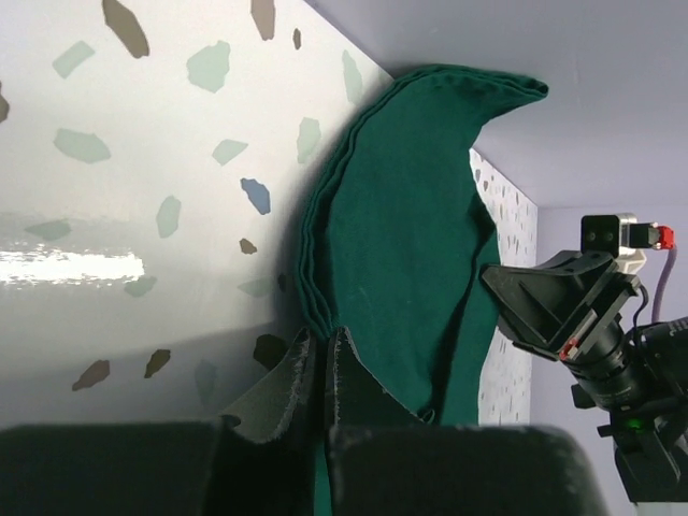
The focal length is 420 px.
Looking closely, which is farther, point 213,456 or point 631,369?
point 631,369

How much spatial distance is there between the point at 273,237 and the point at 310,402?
0.073m

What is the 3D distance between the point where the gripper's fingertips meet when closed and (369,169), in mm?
81

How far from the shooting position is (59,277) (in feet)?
0.287

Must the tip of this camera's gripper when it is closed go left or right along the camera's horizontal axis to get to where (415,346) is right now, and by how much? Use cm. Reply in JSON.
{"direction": "right", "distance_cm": 4.6}

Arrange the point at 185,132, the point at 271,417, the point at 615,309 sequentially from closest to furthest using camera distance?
the point at 271,417 < the point at 185,132 < the point at 615,309

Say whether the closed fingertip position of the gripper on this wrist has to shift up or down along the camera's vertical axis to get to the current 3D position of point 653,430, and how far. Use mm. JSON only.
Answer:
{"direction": "down", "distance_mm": 118}

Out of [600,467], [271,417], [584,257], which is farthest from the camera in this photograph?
[600,467]

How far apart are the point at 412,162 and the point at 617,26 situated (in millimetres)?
107

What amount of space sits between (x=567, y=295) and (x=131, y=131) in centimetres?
33.1

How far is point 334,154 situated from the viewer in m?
0.172

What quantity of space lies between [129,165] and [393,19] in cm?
13.0

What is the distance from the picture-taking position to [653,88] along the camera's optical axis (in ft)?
0.782

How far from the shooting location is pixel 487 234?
33.5 cm

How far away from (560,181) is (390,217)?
1.298 ft

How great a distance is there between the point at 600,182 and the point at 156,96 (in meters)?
0.544

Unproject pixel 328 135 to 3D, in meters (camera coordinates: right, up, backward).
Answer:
(-0.009, 0.052, -0.173)

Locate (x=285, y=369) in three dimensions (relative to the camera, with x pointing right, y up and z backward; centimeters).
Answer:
(-1.6, -2.6, -10.1)

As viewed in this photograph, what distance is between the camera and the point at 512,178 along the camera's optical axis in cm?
50.6

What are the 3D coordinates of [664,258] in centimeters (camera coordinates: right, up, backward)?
(53.1, 0.5, -70.0)

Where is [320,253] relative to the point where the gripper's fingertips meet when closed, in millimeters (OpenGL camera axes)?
(-3, 28, -11)

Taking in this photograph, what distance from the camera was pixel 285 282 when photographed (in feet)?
0.498

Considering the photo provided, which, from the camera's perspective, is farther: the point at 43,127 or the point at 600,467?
the point at 600,467

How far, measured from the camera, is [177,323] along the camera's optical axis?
0.370ft

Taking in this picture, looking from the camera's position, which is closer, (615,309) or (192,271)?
(192,271)

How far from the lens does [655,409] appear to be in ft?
1.171

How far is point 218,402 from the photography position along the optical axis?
12.6 cm
